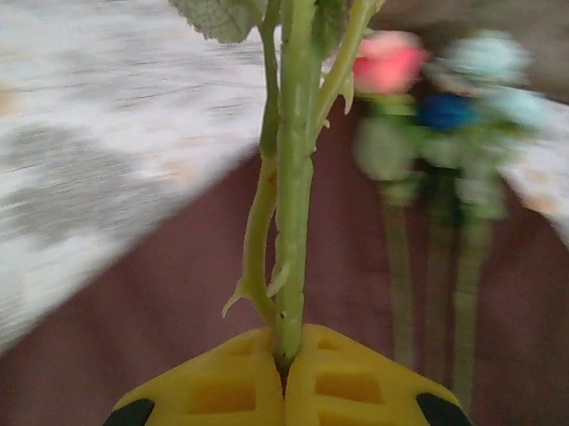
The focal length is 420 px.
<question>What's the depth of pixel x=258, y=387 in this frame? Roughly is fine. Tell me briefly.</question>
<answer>Pixel x=258, y=387 appears at a camera distance of 7 centimetres.</answer>
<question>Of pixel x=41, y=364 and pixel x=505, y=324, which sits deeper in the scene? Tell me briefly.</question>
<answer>Measured from the camera, the farther of pixel x=41, y=364 and pixel x=505, y=324 is pixel x=505, y=324.</answer>
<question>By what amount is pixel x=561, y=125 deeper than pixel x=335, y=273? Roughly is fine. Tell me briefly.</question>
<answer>Subtracting the depth of pixel x=335, y=273 from that of pixel x=561, y=125 gives 22 centimetres.</answer>
